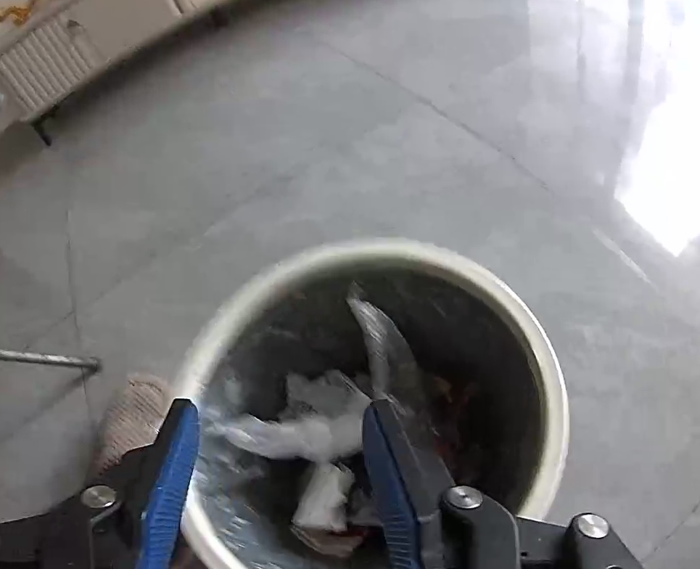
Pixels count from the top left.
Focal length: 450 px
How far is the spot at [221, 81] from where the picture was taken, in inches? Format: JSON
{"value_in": 43.0}
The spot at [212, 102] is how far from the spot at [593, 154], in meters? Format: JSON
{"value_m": 0.882}
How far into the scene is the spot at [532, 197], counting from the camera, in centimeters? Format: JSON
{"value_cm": 64.8}
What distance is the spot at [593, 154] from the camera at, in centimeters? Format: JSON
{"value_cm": 67.4}
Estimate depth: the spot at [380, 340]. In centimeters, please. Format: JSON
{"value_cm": 29.9}
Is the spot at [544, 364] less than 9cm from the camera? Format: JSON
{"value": false}
